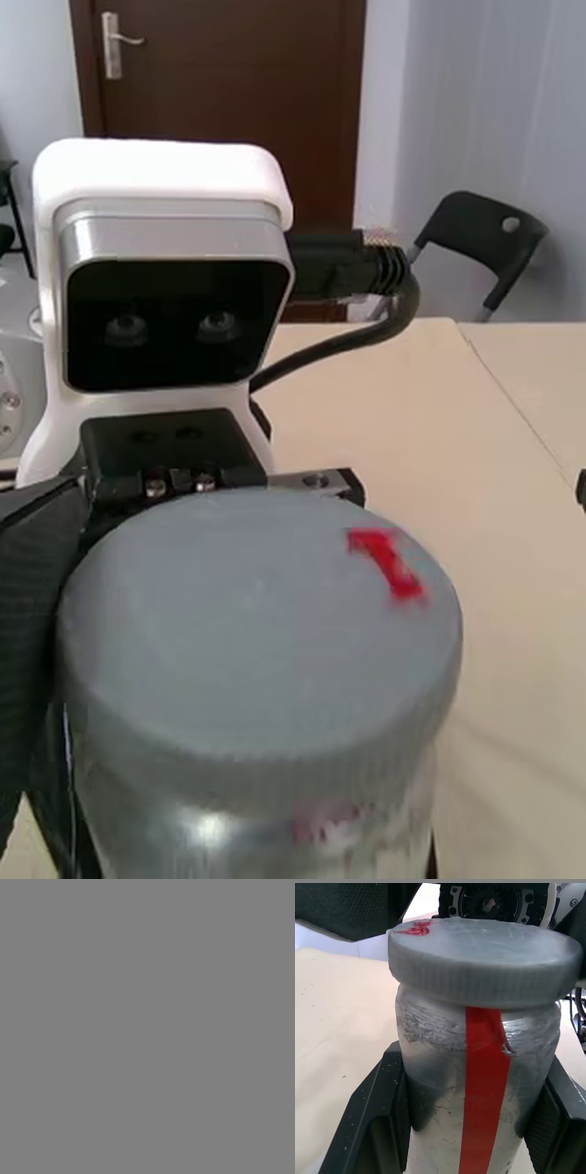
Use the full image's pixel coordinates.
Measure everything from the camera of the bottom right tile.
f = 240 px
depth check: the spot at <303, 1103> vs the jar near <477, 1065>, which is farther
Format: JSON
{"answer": "spot at <303, 1103>"}
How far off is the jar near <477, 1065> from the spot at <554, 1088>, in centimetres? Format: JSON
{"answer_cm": 2.4}
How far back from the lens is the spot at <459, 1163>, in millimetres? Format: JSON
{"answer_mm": 74}
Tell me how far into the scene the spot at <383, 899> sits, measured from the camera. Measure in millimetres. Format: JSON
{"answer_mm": 76}
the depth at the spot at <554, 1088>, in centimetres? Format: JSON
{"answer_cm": 6.3}
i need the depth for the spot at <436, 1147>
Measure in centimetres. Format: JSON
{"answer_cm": 7.4}
